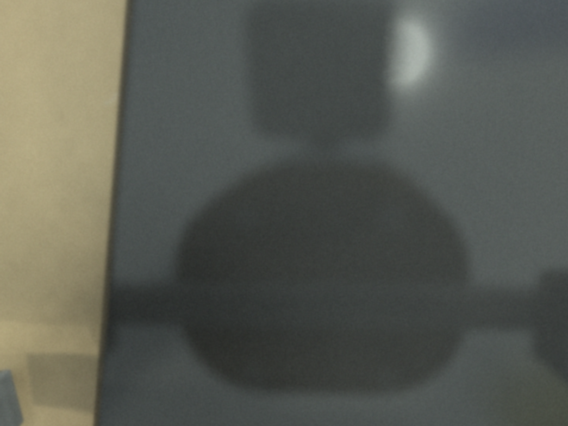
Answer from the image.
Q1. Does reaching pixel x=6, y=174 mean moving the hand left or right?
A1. Left

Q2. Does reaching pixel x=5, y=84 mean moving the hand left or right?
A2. Left

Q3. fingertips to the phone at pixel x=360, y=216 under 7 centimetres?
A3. Yes

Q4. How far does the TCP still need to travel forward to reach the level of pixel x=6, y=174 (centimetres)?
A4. 0.7 centimetres

